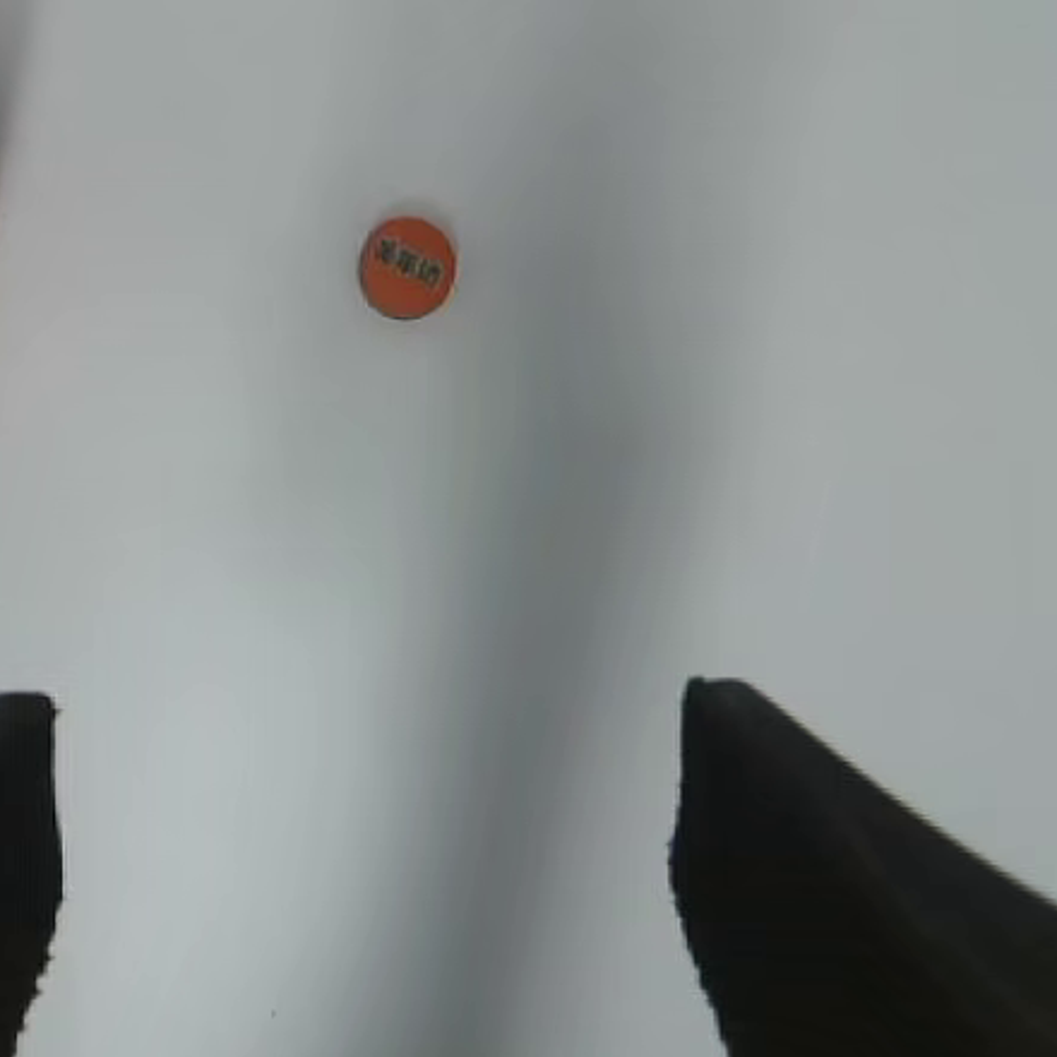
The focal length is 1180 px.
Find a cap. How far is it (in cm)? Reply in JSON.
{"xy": [407, 265], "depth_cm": 34.9}
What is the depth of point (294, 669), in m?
0.35
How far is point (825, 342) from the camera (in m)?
0.36
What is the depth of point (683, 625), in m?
0.36
